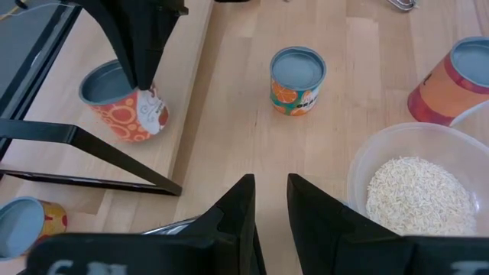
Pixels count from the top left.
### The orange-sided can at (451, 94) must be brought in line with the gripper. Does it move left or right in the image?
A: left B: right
A

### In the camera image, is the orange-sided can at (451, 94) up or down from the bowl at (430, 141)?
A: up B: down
A

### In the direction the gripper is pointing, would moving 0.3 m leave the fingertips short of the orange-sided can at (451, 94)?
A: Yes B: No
B

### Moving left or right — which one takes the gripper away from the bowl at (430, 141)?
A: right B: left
B

